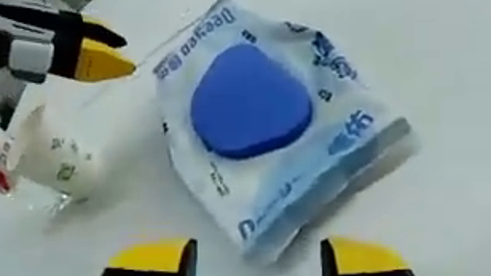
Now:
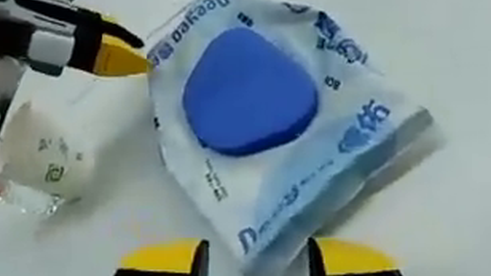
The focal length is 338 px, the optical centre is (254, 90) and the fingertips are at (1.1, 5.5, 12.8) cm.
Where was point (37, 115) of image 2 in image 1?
[50, 117]
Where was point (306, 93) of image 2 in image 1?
[302, 104]
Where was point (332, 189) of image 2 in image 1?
[320, 185]
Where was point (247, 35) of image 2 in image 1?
[251, 51]
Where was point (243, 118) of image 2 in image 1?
[244, 124]
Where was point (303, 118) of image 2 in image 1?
[299, 126]
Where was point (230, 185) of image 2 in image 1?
[231, 183]
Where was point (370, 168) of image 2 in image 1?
[354, 168]
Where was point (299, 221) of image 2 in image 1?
[291, 213]
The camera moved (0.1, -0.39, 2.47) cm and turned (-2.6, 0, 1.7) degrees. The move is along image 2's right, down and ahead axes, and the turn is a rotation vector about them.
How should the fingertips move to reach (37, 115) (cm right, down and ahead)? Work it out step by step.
Match in image 1: (50, 117)
Lens distortion: too large to triangulate
Depth by eye ≈ 25.2 cm
Right of the camera ≈ -19.1 cm
Down from the camera ≈ 2.2 cm
Offset = (right, down, depth) - fingertips = (-19.1, 2.2, 25.2) - (1.1, 5.5, 12.8) = (-20.2, -3.3, 12.4) cm
Between the fingers? no
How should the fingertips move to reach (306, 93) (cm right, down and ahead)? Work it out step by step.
Match in image 1: (302, 104)
Lens distortion: small
Corrected for the turn = (302, 104) rotated by (2.6, 0, -1.7) degrees = (302, 87)
Shift in y = 87 - 93 = -6 px, too small to triangulate
Depth by eye ≈ 18.0 cm
Right of the camera = (x - centre x) × depth / focal length = (306 - 254) × 18.0 / 338 = 2.8 cm
Down from the camera = (y - centre y) × depth / focal length = (93 - 90) × 18.0 / 338 = 0.2 cm
Offset = (right, down, depth) - fingertips = (2.8, 0.2, 18.0) - (1.1, 5.5, 12.8) = (1.7, -5.3, 5.2) cm
Between the fingers? no
